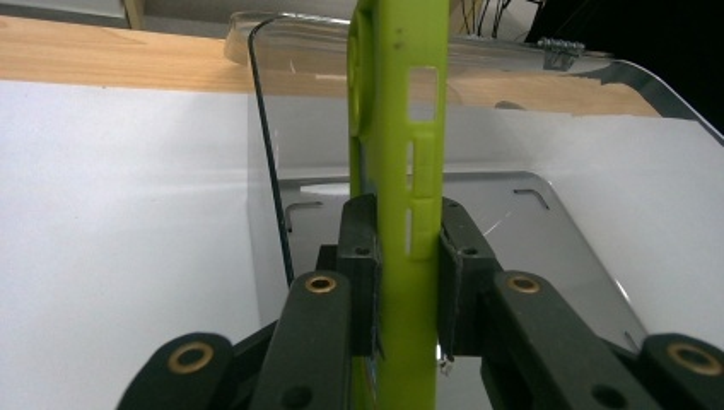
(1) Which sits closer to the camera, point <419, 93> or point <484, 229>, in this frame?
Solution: point <419, 93>
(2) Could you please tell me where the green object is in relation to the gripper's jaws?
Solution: Between the two jaws
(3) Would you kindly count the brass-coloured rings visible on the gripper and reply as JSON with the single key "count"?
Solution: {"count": 4}
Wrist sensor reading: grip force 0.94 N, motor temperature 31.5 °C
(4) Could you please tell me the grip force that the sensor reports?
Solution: 0.94 N
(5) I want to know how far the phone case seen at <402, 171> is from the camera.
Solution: approx. 3.4 inches
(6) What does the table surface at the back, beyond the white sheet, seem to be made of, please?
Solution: It seems to be made of light-coloured wood.
